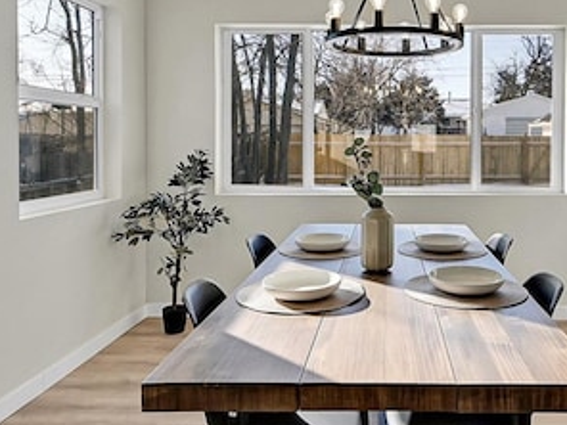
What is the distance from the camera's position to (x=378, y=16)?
234 cm

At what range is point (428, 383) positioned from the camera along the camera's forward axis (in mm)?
1365

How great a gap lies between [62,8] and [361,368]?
10.2 feet

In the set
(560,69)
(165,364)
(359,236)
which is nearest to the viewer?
(165,364)

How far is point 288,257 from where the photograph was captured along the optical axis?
2.66m

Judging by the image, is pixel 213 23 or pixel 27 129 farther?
pixel 213 23

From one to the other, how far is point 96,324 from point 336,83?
2225 mm

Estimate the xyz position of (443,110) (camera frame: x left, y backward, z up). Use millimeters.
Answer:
(-1173, -4494, 750)

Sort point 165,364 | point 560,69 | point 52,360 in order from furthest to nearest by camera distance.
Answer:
point 560,69 > point 52,360 > point 165,364

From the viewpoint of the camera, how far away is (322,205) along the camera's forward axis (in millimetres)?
4566

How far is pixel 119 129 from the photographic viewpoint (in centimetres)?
430

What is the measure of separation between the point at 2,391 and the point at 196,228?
1.52 metres

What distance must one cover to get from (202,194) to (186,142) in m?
0.38

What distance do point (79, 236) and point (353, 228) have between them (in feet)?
5.25

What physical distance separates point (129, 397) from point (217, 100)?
6.90 ft

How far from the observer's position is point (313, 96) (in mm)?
4625

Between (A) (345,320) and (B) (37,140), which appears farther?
(B) (37,140)

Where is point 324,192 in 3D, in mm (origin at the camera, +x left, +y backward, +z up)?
(-305, -4570, 149)

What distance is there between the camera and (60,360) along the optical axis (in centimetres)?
371

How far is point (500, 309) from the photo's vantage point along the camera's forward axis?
1848 millimetres

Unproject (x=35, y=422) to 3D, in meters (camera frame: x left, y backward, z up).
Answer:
(1.09, -3.21, -0.93)

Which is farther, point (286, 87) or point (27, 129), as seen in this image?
point (286, 87)

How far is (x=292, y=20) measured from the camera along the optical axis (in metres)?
4.44
